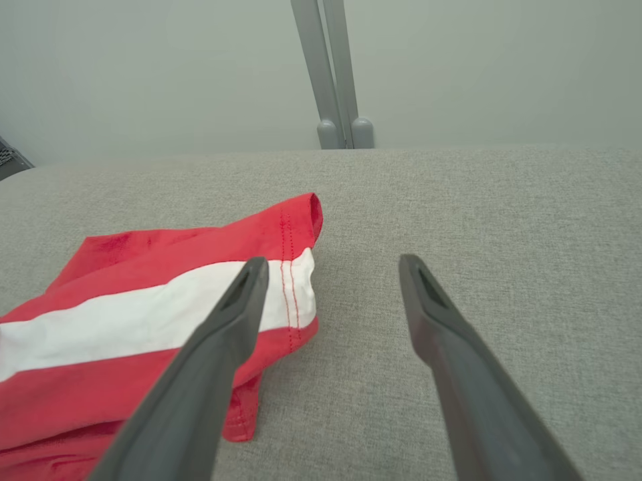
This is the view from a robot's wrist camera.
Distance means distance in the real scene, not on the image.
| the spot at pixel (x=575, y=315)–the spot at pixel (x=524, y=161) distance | 159 millimetres. |
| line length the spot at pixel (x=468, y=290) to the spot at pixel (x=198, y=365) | 189 millimetres. |
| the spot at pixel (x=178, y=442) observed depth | 56 millimetres. |
